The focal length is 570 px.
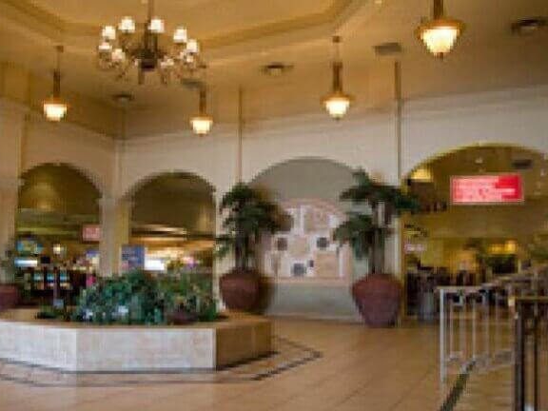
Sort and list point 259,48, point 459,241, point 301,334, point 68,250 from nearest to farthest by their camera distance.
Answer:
point 301,334 < point 259,48 < point 68,250 < point 459,241

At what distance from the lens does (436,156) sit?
416 inches

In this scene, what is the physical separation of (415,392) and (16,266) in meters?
8.57

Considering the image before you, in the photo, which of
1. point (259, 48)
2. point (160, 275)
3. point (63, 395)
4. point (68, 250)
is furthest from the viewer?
point (68, 250)

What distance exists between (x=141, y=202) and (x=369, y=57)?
360 inches

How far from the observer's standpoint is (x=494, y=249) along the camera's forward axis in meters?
22.6

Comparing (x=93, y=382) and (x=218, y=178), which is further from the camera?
(x=218, y=178)

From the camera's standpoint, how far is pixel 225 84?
12080 mm

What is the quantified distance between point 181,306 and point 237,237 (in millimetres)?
5410

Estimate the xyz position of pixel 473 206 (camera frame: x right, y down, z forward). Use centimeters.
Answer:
(693, 5, 2040)

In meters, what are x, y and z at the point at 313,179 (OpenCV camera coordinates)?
(0.79, -0.53, 11.64)

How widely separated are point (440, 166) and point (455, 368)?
1150 centimetres

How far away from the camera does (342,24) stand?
9.07 metres

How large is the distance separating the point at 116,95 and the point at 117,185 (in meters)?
2.16

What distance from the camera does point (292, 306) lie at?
37.7 feet

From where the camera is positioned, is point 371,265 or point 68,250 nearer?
point 371,265

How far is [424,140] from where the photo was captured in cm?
1064

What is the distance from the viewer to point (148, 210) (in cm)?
1745

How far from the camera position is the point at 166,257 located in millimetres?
19626

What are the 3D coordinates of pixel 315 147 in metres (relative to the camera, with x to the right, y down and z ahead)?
(0.83, -1.16, 11.64)

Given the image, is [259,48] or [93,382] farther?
[259,48]

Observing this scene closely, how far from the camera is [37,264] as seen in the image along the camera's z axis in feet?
47.6

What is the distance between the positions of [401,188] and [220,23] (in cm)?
437
